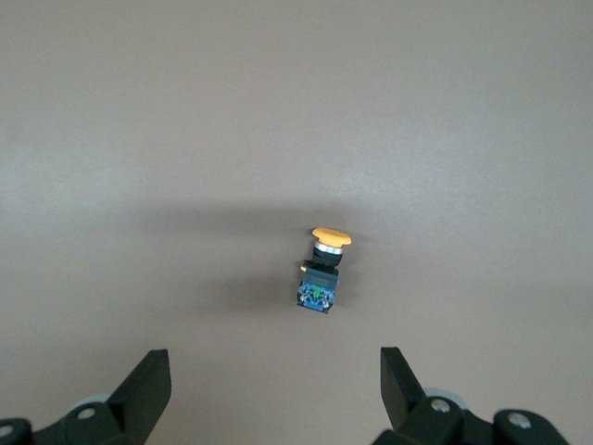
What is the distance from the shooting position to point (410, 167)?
1.137 feet

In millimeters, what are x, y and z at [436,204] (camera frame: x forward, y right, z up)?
(346, 134, 19)

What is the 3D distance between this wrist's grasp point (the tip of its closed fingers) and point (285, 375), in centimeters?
23.4

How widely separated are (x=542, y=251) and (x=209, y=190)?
13.04 inches

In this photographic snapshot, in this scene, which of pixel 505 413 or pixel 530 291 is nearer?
pixel 505 413

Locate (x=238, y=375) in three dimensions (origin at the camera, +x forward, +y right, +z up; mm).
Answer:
(381, -64, -162)

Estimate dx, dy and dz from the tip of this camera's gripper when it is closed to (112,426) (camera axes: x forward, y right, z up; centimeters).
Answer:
(-6.7, -4.0, 0.5)

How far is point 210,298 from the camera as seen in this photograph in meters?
0.38

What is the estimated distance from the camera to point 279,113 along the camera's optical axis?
14.02 inches

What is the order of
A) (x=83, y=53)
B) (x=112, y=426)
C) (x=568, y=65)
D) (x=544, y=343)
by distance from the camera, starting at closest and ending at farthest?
(x=112, y=426) < (x=568, y=65) < (x=544, y=343) < (x=83, y=53)

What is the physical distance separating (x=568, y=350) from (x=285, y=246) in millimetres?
293

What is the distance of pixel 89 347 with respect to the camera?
1.303ft

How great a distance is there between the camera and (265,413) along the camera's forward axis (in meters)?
0.38

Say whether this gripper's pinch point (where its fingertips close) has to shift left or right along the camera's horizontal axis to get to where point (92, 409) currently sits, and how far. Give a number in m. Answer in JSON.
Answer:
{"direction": "left", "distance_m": 0.051}

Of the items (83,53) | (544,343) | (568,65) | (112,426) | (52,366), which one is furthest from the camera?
(52,366)

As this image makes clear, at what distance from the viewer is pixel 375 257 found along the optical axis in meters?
0.36

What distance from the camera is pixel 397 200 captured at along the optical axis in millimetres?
350

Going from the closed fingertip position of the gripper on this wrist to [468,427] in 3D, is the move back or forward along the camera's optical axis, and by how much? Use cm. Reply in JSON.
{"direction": "back", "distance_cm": 6.5}

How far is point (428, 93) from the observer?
33.9 centimetres

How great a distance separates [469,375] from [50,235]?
46.7 centimetres

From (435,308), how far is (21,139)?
473mm

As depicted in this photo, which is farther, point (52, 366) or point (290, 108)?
point (52, 366)

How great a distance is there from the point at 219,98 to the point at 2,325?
357 millimetres

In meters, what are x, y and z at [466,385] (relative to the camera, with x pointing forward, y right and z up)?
(0.356, 0.168, -0.162)

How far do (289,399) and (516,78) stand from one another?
38.7 cm

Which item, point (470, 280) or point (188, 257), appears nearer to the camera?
point (470, 280)

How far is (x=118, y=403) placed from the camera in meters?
0.11
